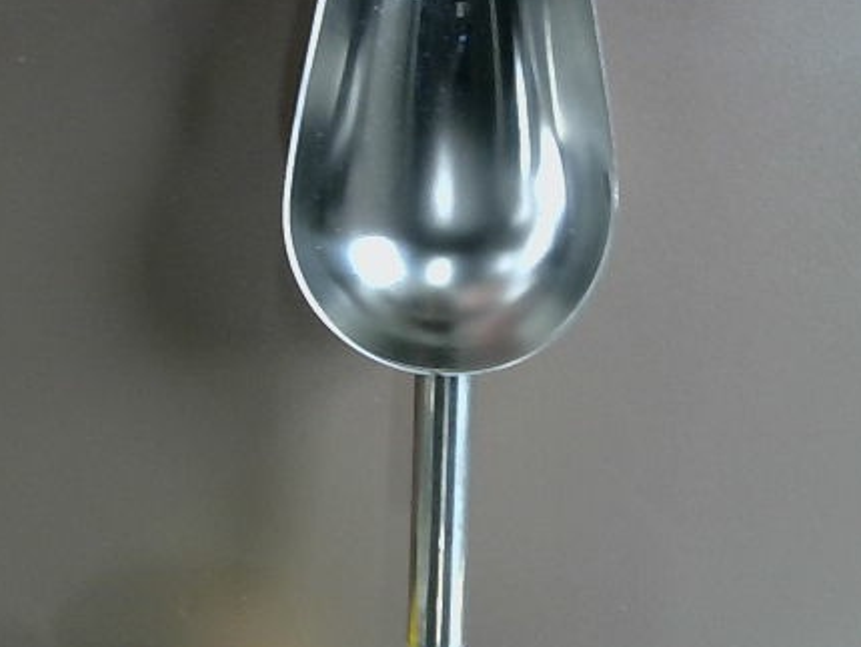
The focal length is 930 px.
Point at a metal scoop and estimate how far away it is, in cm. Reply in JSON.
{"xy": [453, 175], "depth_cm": 29.0}
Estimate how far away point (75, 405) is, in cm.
31.3
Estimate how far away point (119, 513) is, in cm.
32.7
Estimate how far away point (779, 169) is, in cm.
32.4
